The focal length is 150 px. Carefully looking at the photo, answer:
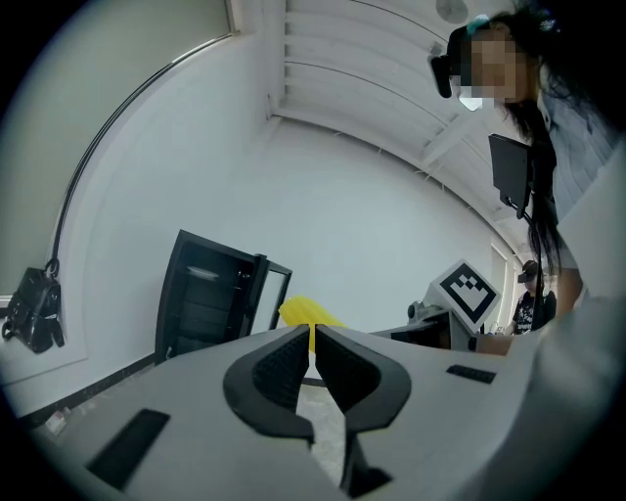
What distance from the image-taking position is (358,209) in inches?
56.38

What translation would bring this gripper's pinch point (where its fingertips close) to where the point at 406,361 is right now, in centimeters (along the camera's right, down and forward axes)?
(3.5, -0.2, -5.8)

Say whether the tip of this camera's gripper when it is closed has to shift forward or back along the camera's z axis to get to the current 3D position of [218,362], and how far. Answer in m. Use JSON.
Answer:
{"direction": "back", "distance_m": 0.059}

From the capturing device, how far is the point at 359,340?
7.8 centimetres

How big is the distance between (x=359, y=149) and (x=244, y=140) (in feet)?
4.36

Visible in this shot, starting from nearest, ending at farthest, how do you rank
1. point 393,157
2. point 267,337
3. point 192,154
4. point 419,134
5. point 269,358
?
point 269,358
point 267,337
point 192,154
point 419,134
point 393,157

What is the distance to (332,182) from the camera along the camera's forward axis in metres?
1.45

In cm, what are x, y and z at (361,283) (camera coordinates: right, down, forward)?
(44.5, 31.3, 132.1)

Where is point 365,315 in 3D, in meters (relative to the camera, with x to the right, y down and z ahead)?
(0.486, 0.621, 1.282)

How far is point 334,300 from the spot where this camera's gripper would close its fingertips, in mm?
1236

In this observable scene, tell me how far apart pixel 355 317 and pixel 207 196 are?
1.66 m

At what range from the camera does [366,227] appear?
1412mm

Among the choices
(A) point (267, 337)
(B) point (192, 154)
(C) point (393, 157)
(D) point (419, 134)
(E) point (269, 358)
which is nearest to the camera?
(E) point (269, 358)

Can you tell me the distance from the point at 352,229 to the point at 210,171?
1.34 m

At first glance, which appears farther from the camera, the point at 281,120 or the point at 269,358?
the point at 281,120

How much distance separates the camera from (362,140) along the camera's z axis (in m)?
1.62

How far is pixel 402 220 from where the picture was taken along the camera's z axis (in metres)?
1.49

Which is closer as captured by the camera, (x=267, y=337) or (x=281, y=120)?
(x=267, y=337)

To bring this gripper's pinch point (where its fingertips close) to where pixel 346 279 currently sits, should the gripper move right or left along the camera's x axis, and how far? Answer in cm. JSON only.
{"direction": "right", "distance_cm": 29.2}

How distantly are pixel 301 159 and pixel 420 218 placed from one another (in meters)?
1.53

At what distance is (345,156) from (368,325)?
184.0 cm

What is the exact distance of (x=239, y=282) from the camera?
0.69 meters

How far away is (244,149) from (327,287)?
1621 mm

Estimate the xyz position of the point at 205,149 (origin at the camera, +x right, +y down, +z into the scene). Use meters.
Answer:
(-0.772, -0.723, 0.797)

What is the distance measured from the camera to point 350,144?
5.185 feet

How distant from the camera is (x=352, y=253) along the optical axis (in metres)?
1.35

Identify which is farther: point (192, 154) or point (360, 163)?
point (360, 163)
